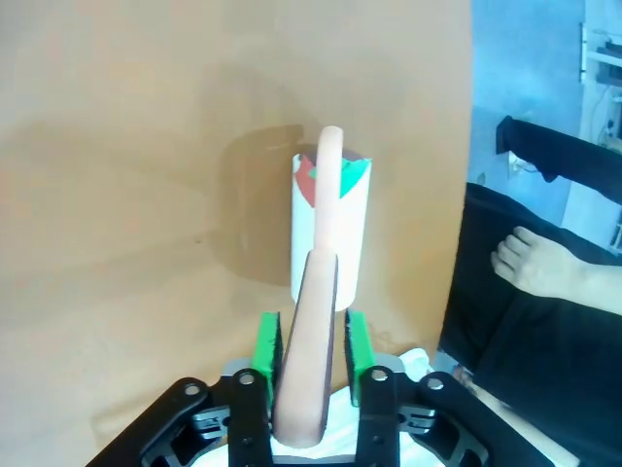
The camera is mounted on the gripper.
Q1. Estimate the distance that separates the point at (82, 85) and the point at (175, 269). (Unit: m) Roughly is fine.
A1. 0.13 meters

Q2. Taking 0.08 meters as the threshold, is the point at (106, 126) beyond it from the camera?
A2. yes

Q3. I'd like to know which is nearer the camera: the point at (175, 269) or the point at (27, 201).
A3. the point at (27, 201)

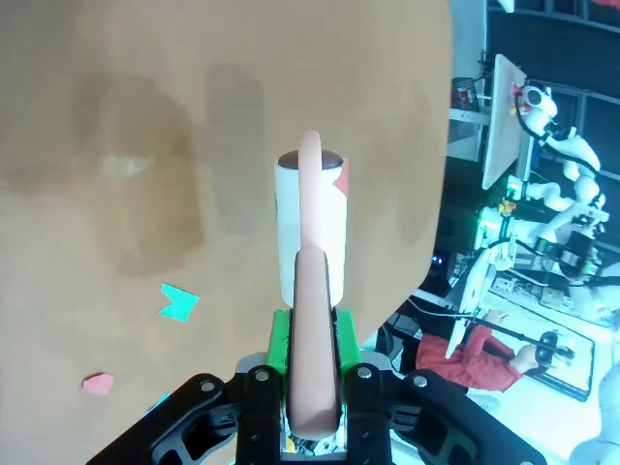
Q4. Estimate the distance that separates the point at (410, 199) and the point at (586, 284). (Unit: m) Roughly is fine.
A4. 0.45 meters

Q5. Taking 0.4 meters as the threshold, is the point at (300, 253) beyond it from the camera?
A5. no

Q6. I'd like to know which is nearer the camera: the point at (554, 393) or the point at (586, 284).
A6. the point at (586, 284)

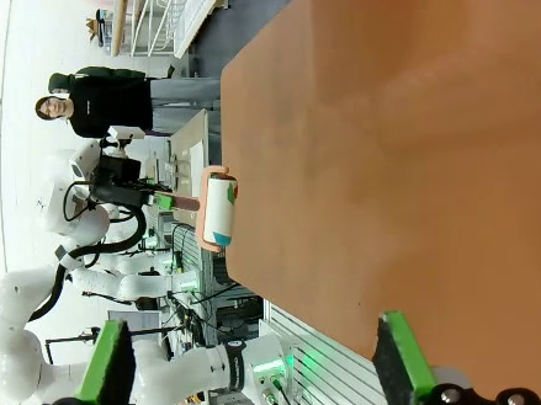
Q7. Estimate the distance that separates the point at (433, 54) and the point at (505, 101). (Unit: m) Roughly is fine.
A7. 0.12 meters

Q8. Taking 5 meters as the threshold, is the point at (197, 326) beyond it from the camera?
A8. no

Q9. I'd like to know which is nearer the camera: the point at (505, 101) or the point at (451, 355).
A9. the point at (505, 101)

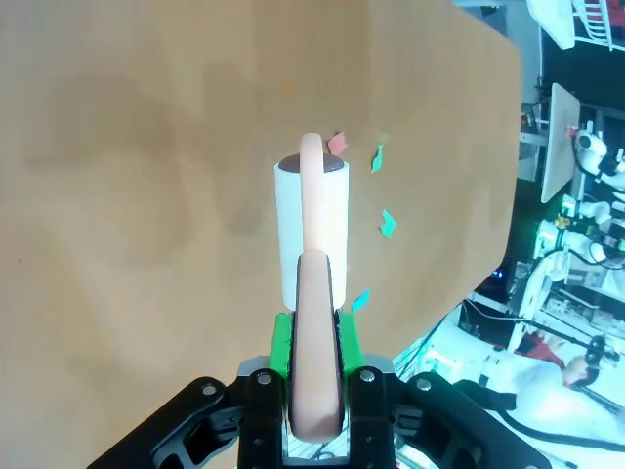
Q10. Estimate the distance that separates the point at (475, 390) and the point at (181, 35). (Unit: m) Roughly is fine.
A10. 0.96 meters

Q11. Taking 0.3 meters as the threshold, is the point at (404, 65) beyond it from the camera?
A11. yes

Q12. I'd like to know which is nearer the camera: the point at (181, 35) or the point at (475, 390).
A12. the point at (181, 35)

